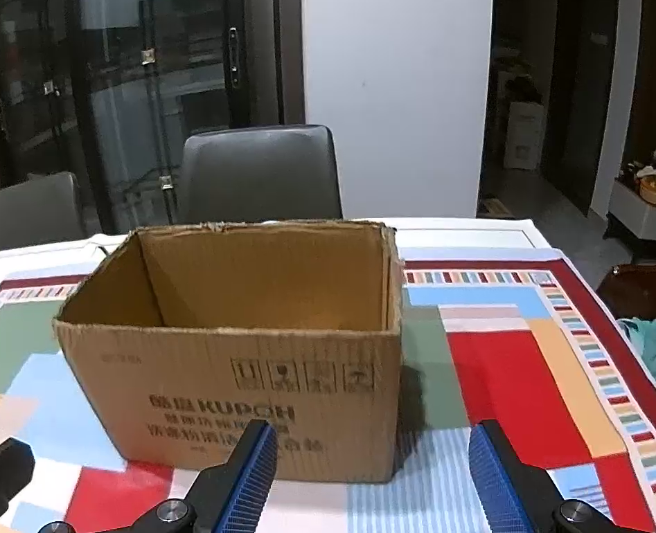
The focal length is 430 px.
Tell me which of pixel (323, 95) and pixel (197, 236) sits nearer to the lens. pixel (197, 236)
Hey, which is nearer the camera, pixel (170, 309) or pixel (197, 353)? pixel (197, 353)
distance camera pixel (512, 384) 36.9 cm
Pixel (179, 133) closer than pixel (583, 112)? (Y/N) Y
